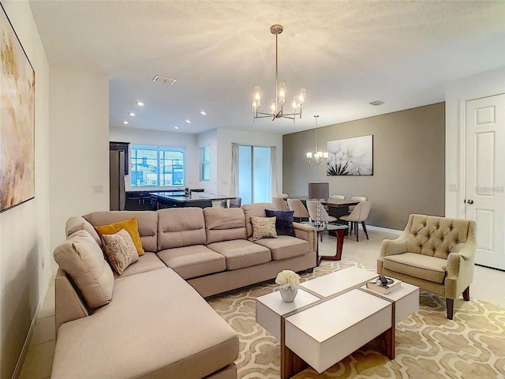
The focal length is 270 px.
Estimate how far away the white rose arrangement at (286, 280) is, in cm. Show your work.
Endpoints: (275, 280), (300, 280)
True size: about 18.0 cm
Size in the image = 300 - 275 = 25 px
Depth = focal length * true size / size in the image = 270 * 18.0 / 25 = 194.4 cm
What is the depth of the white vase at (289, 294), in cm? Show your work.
Endpoints: (279, 290), (298, 290)
True size: about 13.8 cm
Size in the image = 298 - 279 = 19 px
Depth = focal length * true size / size in the image = 270 * 13.8 / 19 = 196.1 cm
